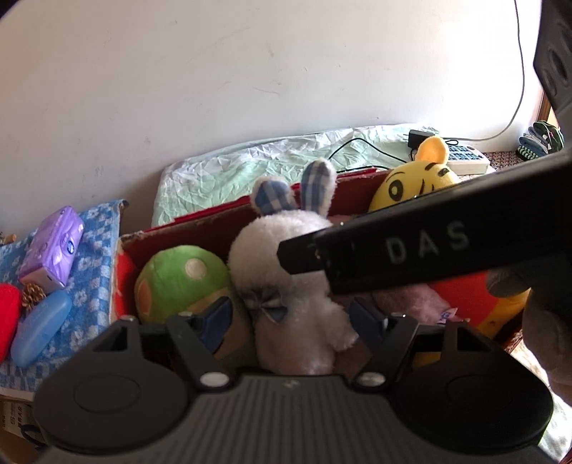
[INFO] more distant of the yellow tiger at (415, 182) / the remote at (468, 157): The remote.
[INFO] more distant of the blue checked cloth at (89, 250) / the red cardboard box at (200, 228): The blue checked cloth.
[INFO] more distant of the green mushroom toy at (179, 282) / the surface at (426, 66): The surface at (426, 66).
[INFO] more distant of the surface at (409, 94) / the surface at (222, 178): The surface at (409, 94).
